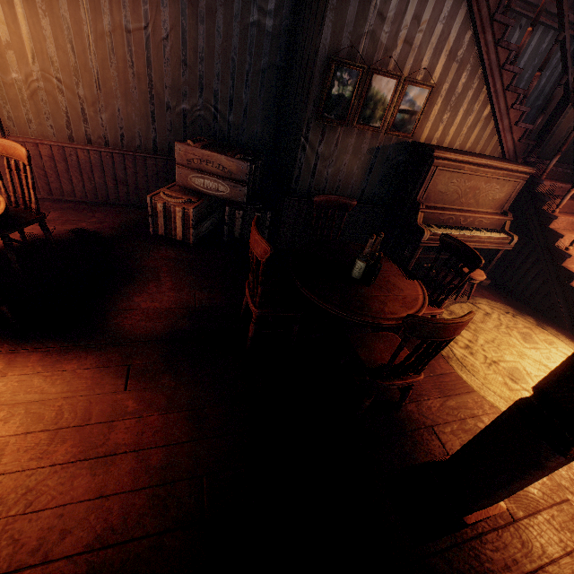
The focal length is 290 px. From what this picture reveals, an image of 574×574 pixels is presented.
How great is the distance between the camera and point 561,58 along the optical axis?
4.02 meters

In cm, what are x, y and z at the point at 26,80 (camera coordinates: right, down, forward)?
(-333, -264, 367)

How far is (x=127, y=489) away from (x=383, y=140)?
470 centimetres

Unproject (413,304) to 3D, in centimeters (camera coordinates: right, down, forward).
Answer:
(117, 16, 265)

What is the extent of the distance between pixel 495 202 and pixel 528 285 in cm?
157

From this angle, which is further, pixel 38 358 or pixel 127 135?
pixel 127 135

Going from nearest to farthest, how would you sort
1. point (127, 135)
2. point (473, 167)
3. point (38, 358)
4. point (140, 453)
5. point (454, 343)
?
point (140, 453) → point (38, 358) → point (454, 343) → point (473, 167) → point (127, 135)

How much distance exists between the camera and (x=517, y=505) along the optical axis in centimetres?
220

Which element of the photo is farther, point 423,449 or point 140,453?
point 423,449

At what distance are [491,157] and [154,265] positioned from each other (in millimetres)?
5230

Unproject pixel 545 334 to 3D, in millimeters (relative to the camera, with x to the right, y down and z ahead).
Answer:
(3726, 691, 4133)

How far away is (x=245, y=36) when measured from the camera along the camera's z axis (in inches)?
156

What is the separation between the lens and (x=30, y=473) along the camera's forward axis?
179cm

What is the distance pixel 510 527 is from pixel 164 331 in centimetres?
321

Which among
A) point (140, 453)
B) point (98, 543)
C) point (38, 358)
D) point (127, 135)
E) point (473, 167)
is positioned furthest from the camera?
point (127, 135)

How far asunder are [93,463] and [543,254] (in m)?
6.33

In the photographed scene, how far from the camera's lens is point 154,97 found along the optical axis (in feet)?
13.5

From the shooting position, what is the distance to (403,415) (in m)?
2.63

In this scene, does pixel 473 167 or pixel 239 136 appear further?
pixel 239 136

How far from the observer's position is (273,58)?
4.20 metres

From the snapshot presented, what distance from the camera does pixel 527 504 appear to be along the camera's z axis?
7.29ft

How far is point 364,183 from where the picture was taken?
4.42 m

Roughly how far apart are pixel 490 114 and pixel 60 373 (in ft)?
20.2
